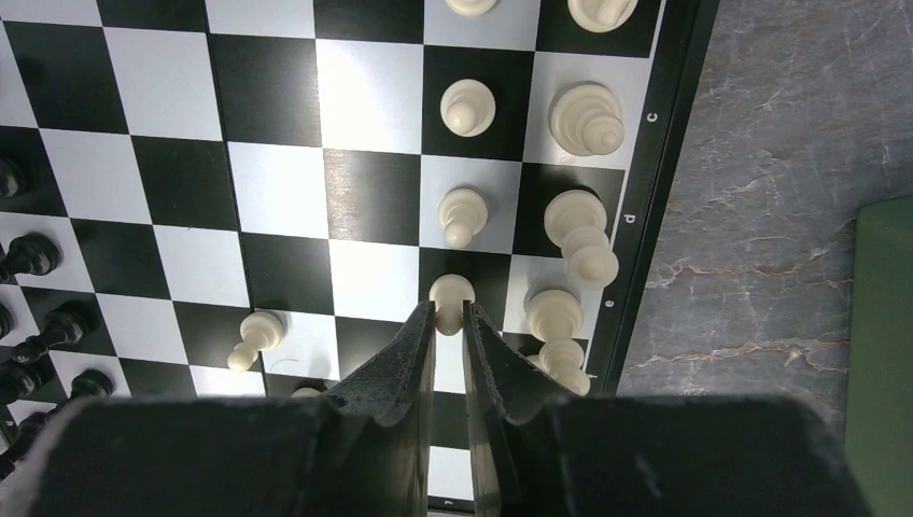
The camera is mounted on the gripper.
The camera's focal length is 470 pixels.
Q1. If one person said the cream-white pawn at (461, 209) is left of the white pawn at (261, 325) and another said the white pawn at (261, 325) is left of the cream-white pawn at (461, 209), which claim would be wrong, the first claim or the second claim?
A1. the first claim

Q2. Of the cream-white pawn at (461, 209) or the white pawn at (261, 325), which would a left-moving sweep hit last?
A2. the white pawn

